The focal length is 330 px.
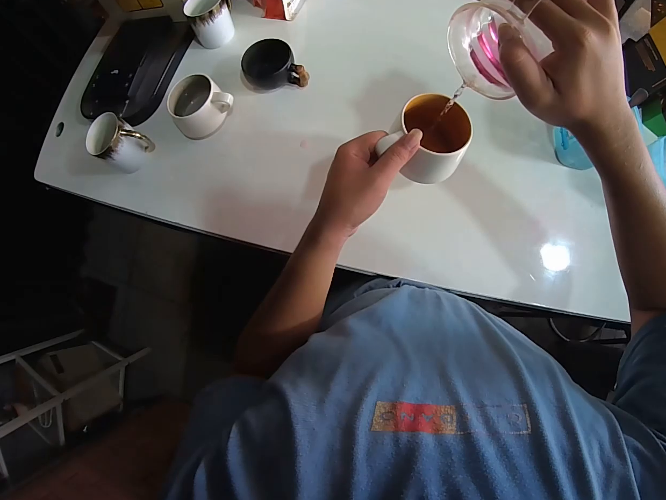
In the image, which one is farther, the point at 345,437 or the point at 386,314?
the point at 386,314

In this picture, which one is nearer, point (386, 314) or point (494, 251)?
point (386, 314)

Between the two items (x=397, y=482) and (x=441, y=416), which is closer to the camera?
(x=397, y=482)

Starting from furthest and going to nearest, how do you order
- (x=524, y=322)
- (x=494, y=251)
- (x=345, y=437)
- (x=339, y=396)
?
(x=524, y=322), (x=494, y=251), (x=339, y=396), (x=345, y=437)

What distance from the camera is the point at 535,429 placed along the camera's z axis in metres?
0.160

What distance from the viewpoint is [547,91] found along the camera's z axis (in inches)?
6.01

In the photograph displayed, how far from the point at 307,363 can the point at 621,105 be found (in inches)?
12.13

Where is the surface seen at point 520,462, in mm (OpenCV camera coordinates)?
(105, 129, 143)

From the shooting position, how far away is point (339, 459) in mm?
167

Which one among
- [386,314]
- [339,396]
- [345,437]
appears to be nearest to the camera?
[345,437]

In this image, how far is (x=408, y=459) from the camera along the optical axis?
0.522 ft

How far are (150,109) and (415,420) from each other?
1.950 feet

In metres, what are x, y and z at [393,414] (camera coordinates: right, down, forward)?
(0.036, 0.107, 0.193)

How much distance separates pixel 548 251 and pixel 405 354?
365 mm

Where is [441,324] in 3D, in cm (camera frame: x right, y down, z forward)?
(10.5, 7.4, 30.8)

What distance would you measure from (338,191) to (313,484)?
24.7cm

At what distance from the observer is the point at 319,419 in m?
0.196

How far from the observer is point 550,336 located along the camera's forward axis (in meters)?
1.323

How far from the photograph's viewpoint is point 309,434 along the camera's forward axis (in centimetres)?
18.5

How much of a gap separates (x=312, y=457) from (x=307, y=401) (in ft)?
0.152

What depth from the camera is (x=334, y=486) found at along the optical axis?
0.492ft

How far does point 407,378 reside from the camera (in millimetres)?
226

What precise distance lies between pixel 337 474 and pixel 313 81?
0.522m
